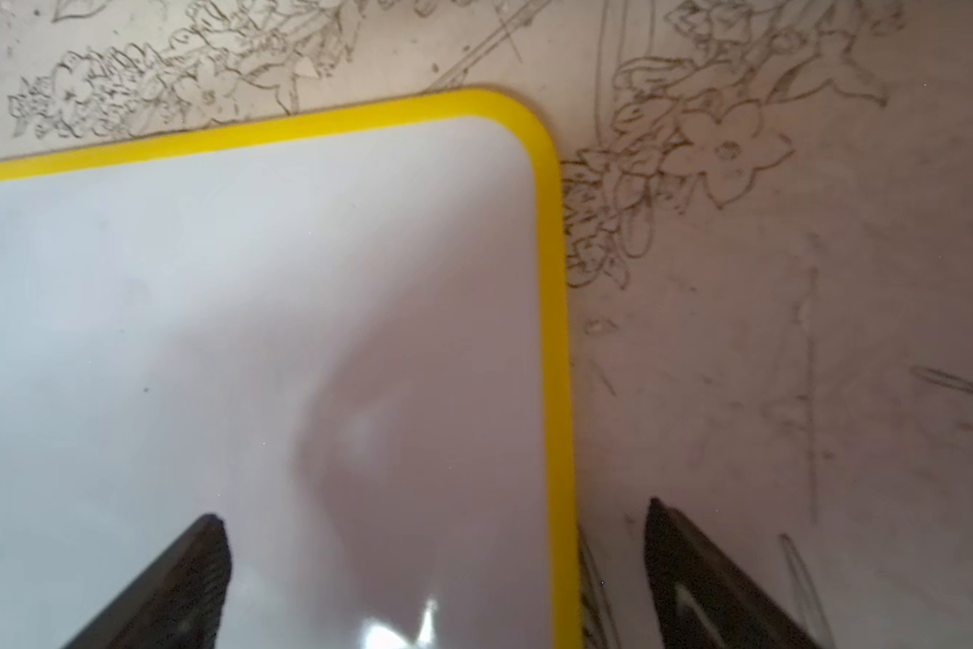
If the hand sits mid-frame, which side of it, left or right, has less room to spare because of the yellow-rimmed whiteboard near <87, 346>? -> left
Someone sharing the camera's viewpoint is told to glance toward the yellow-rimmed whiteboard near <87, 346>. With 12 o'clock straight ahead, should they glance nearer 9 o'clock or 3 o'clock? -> 9 o'clock
